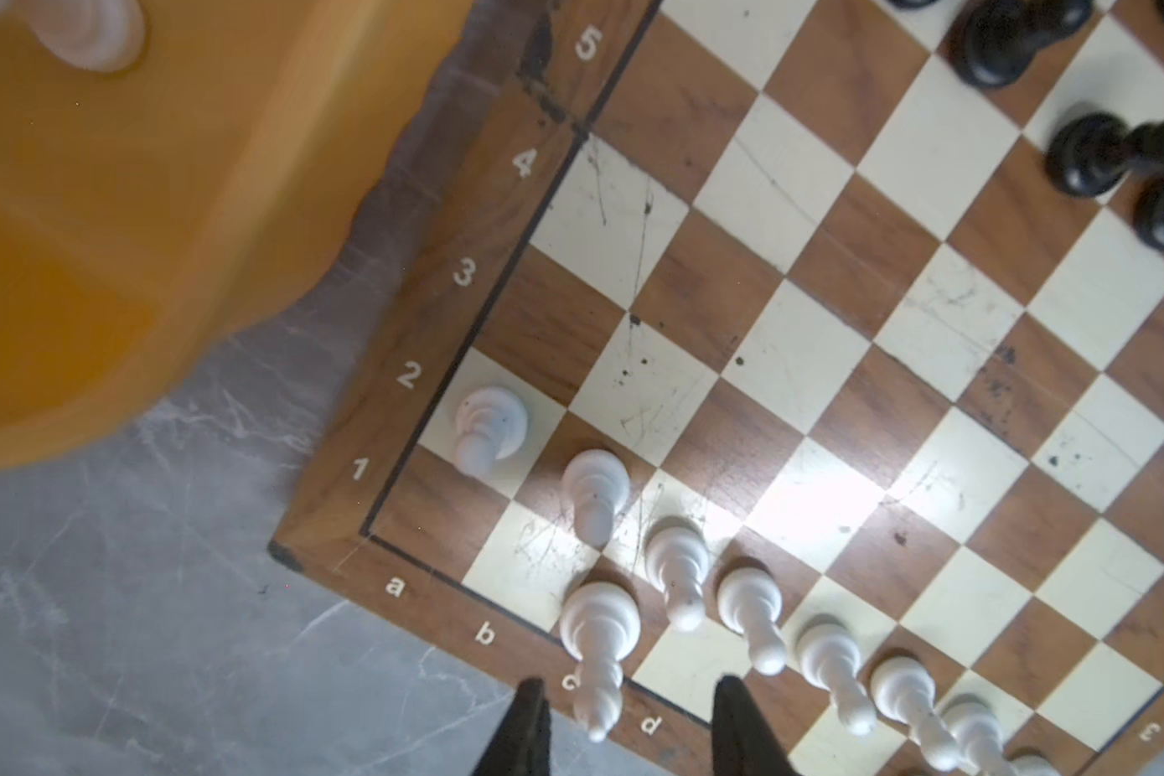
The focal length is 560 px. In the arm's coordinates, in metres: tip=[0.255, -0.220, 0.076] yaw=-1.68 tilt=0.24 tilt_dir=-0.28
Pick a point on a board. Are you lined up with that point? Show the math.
Board: at (778, 281)
Where the gripper would land: (619, 559)
Offset right in the image ≈ 0.036 m
Offset up in the image ≈ 0.064 m
Image right, in the arm's axes = (cos(yaw), sin(yaw)) = (cos(-1.68), sin(-1.68)) = (-0.109, -0.994)
Image up, in the arm's axes = (-sin(yaw), cos(yaw)) = (0.994, -0.109)
Move = offset right × image right + offset up × image up = 0.036 × (-0.109, -0.994) + 0.064 × (0.994, -0.109) = (0.060, -0.043) m
Target = tip + move = (0.255, -0.220) + (0.060, -0.043) = (0.315, -0.263) m
Distance to move = √(0.060² + (-0.043)²) = 0.074 m
Lined up (within 0.02 m)? 0.074 ≥ 0.02, so no
